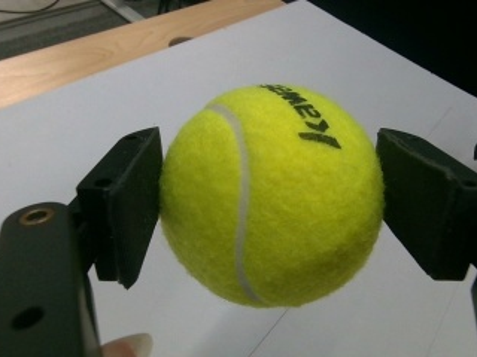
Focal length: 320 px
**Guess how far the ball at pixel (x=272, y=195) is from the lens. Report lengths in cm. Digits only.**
6.5

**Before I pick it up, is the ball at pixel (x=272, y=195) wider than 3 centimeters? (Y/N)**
Y

